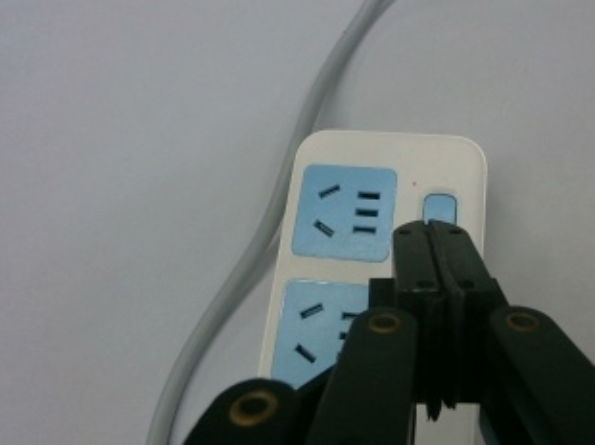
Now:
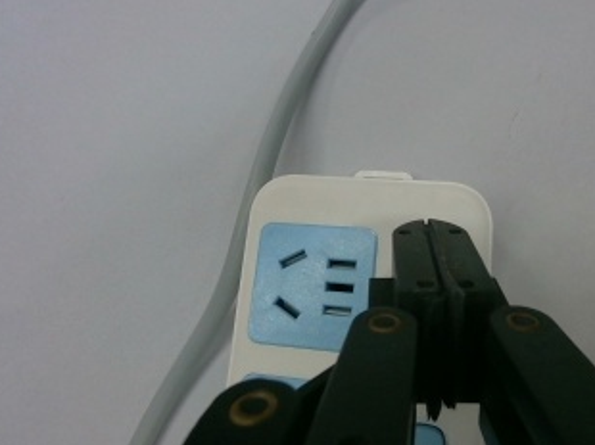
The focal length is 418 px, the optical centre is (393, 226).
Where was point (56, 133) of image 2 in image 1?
[125, 107]
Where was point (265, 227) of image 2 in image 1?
[307, 167]
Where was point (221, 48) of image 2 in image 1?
[267, 42]
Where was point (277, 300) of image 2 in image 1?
[316, 222]
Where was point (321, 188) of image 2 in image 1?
[353, 139]
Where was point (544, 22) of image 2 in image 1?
[531, 25]
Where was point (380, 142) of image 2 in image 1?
[397, 117]
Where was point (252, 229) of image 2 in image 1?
[297, 169]
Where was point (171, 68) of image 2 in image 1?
[224, 56]
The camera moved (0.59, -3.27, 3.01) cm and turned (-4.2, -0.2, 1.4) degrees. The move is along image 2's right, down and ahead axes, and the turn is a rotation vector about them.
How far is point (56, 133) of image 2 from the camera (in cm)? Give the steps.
In image 1: (125, 107)
Lens distortion: small
Corrected for the turn = (125, 107) rotated by (4.2, 0.2, -1.4) degrees = (118, 80)
Shift in x = 118 - 56 = 62 px
Pixels from centre = 118 - 393 = -275 px
Depth = (focal length × move right - pixels from centre × move ahead) / shift = (418 × 0.59 - (-275) × 3.01) / 62 = (246.62 - (-827.75)) / 62 = 1074.37 / 62 = 17.3 cm
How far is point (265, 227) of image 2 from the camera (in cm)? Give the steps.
In image 1: (307, 167)
Lens distortion: small
Corrected for the turn = (307, 167) rotated by (4.2, 0.2, -1.4) degrees = (306, 138)
Shift in y = 138 - 227 = -89 px
Pixels from centre = 138 - 226 = -88 px
Depth = (focal length × move down - pixels from centre × move ahead) / shift = (418 × (-3.27) - (-88) × 3.01) / (-89) = (-1366.86 - (-264.88)) / (-89) = -1101.98 / (-89) = 12.4 cm
